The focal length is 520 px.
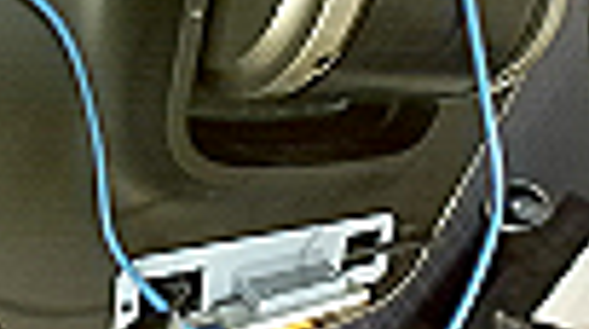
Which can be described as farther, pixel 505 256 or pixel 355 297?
pixel 505 256

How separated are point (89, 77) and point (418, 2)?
0.468ft

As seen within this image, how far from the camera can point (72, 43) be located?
206mm

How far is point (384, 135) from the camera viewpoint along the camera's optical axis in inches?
14.38

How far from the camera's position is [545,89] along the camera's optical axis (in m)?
1.261

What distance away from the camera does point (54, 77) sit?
20.9 centimetres

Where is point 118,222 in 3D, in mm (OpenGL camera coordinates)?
(-87, -29, -249)

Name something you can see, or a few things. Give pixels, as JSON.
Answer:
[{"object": "blue cable", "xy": [89, 118]}]

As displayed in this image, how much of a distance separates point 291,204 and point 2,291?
0.549 ft

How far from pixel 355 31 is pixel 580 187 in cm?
165.3

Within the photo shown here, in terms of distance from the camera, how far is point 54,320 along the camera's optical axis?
0.244 metres

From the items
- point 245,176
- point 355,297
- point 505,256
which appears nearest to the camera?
point 245,176

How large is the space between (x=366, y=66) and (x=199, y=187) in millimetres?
108

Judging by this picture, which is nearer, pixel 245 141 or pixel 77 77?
pixel 77 77

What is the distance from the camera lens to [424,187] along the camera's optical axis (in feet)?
1.371

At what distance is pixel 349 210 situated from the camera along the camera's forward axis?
0.365 meters

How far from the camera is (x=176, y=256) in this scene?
279 millimetres

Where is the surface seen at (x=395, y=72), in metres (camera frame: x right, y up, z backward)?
(0.044, 0.041, -0.233)
